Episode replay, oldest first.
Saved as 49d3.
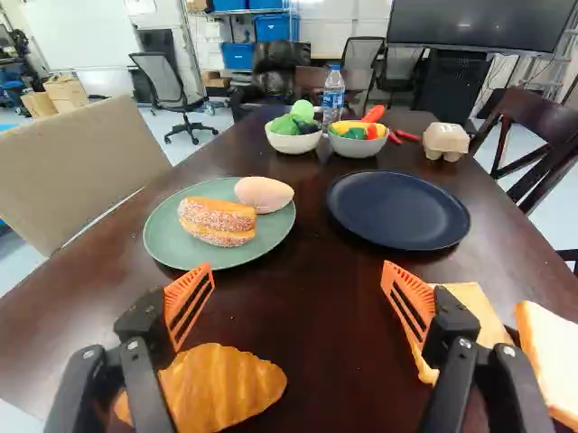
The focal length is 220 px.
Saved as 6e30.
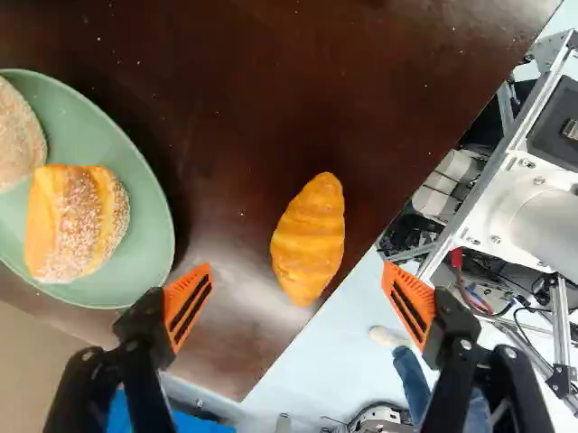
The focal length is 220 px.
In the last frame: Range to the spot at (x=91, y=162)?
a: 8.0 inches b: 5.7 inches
a
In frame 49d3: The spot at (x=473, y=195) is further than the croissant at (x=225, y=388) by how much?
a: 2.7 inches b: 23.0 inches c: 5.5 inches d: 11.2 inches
d
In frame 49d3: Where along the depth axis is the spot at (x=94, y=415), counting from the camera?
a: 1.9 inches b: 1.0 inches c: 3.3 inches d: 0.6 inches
c
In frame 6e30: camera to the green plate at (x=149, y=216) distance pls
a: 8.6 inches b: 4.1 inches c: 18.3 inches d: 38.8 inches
a
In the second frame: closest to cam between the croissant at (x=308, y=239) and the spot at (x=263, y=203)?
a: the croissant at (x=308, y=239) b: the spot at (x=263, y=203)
a
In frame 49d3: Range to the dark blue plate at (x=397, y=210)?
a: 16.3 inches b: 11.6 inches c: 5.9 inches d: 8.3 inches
a
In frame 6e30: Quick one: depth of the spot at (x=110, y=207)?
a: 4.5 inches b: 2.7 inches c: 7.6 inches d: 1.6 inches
c
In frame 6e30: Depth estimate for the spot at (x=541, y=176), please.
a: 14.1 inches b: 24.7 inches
a
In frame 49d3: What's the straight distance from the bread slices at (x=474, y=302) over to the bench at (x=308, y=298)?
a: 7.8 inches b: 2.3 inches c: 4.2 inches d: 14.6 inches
a
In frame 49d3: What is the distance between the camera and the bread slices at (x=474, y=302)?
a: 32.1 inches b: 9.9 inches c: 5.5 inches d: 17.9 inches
b
